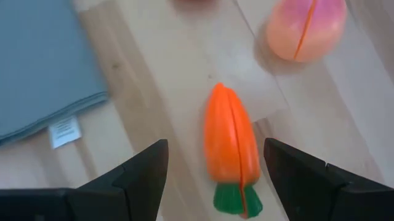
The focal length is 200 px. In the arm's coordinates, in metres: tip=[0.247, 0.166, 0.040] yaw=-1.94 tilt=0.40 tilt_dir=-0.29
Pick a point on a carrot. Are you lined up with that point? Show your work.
Carrot: pixel (233, 150)
Going straight down, the gripper lands at: (214, 141)
Offset right in the picture ≈ 0.012 m
Offset up in the picture ≈ -0.006 m
Picture right, in the arm's axes = (cos(yaw), sin(yaw)) = (cos(-1.94), sin(-1.94)) = (-0.361, -0.933)
Picture up, in the arm's axes = (-sin(yaw), cos(yaw)) = (0.933, -0.361)
Move = offset right · picture right + offset up · picture up = 0.012 · (-0.361, -0.933) + (-0.006) · (0.933, -0.361) = (-0.010, -0.009) m
Target = tip + move = (0.247, 0.166) + (-0.010, -0.009) = (0.237, 0.157) m
Distance to move = √((-0.010)² + (-0.009)²) = 0.013 m
Lined up (within 0.02 m)? 0.013 < 0.02, so yes
